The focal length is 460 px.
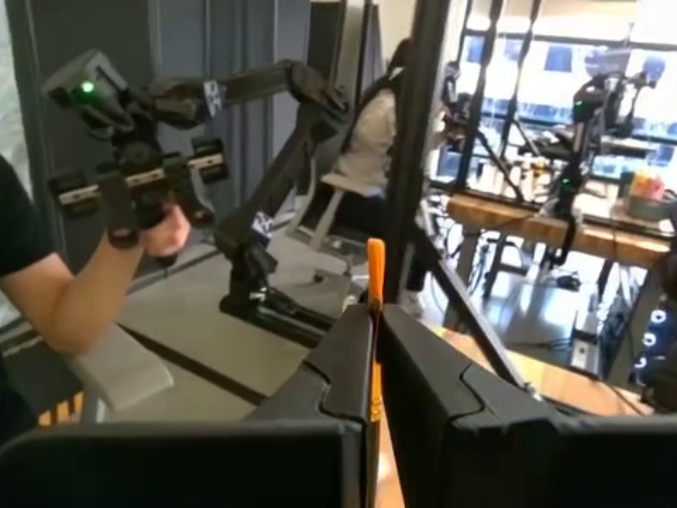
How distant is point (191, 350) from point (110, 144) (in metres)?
1.639

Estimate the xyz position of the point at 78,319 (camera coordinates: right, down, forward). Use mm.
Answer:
(-335, 85, 592)

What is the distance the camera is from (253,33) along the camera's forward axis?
2.803 m

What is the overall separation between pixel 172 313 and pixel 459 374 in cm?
237.7

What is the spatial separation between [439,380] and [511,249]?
10.435 ft

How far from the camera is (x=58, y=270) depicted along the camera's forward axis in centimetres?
60.8

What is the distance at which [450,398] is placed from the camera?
0.211 ft

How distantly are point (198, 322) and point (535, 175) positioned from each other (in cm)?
173.3

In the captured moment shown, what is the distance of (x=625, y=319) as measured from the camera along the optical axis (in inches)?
61.99

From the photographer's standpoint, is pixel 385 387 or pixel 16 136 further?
pixel 16 136

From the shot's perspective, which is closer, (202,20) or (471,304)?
(471,304)

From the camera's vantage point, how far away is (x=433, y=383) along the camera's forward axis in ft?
0.226

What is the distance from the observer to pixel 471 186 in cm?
171.2

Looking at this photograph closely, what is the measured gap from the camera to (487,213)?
1.535 metres

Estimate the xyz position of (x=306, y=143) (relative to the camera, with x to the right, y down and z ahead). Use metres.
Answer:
(-0.049, -0.173, 0.717)

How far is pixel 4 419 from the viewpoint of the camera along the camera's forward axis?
59.7 centimetres

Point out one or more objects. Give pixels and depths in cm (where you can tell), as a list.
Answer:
- thin orange brush [375, 305]: 10.6 cm
- orange brush handle [375, 271]

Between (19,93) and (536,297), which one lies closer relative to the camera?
(19,93)
